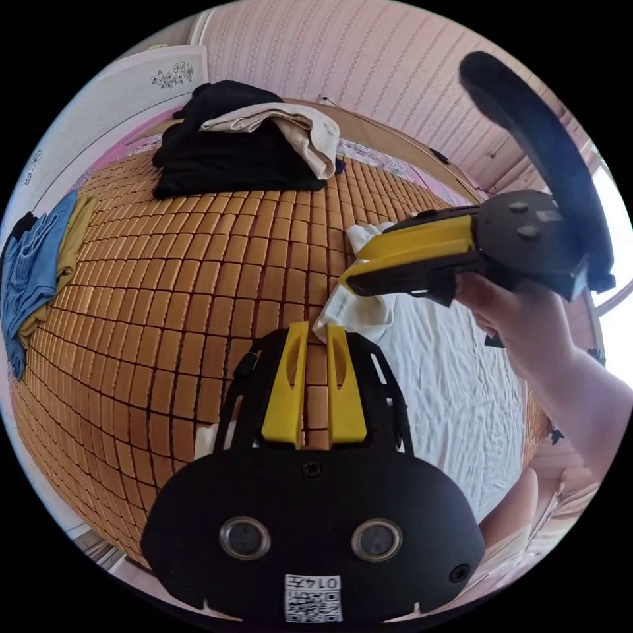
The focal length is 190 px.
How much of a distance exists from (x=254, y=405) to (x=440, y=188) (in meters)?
0.82

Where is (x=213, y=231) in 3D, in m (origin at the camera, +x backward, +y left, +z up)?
(-0.190, 0.130, 0.113)

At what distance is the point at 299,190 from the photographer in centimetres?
25.1

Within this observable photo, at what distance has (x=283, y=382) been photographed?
7.9 centimetres

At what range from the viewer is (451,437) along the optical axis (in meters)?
0.18

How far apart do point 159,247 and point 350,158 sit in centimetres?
48.0

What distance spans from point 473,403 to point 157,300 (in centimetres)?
43.3

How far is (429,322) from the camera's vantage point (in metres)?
0.23

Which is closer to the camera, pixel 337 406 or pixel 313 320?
pixel 337 406

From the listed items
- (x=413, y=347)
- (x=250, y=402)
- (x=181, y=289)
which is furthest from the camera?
(x=413, y=347)

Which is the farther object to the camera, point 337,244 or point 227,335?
point 337,244

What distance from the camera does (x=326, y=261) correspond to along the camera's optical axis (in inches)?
8.41

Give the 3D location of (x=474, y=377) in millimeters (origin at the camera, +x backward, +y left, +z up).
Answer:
(-228, -247, -85)

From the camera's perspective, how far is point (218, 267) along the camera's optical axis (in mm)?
178

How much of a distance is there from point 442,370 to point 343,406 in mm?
212

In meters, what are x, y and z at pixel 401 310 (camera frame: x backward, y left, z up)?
(-0.223, -0.105, 0.017)

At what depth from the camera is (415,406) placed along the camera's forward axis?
0.18 meters

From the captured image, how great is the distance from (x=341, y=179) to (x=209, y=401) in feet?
1.37

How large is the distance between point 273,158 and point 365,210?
17.7 centimetres

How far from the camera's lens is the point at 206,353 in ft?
0.49

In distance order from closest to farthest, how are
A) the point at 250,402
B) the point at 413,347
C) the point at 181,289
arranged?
the point at 250,402 < the point at 181,289 < the point at 413,347

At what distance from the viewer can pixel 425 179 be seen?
0.47 meters

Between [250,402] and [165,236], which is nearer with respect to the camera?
[250,402]
